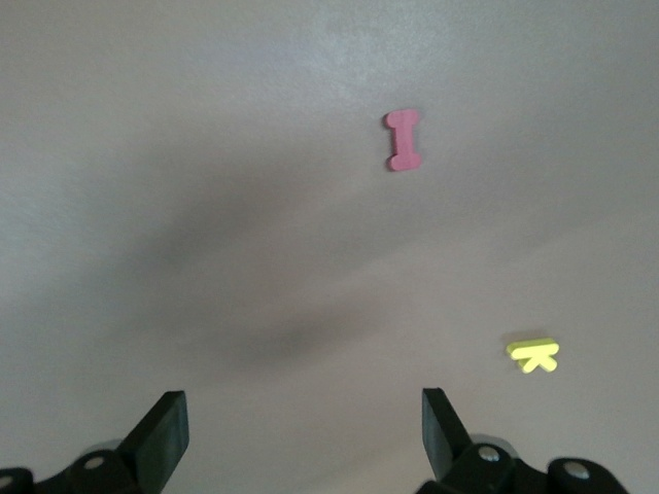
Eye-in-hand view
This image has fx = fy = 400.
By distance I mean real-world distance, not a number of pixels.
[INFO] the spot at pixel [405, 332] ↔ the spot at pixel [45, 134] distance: 23.7cm.
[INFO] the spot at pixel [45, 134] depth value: 20.5cm.
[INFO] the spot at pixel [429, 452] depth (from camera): 13.6cm.
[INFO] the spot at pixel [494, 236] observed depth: 25.2cm.
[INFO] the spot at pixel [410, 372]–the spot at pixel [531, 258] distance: 11.1cm.
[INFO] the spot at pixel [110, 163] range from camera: 21.3cm.
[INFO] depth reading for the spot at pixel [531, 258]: 26.0cm.
